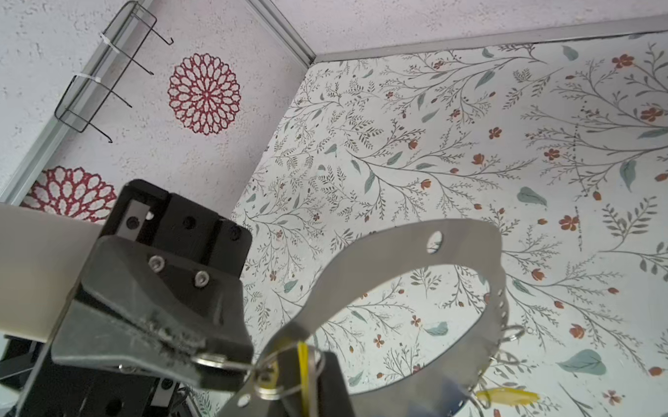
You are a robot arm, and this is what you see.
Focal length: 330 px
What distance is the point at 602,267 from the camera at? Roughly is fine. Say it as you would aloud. thirty-four centimetres
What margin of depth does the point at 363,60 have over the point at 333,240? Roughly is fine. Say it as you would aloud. fourteen centimetres
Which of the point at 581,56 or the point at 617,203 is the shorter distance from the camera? the point at 617,203
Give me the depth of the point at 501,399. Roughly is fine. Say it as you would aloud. thirty-four centimetres
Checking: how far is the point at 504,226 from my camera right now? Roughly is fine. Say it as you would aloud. forty centimetres
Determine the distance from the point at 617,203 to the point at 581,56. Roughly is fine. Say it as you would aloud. nineteen centimetres
